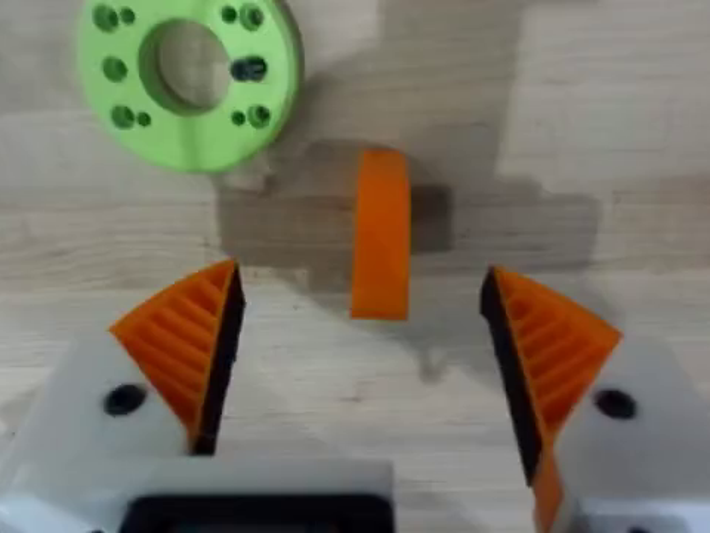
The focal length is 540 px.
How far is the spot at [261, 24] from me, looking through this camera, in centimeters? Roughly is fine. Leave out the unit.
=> 22
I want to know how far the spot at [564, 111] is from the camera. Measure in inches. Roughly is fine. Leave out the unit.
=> 9
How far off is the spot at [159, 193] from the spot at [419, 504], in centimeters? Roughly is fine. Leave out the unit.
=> 24
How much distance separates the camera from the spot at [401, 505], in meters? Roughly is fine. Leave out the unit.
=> 0.34
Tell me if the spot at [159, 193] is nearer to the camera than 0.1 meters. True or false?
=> False.
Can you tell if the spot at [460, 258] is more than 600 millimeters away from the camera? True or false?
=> False.
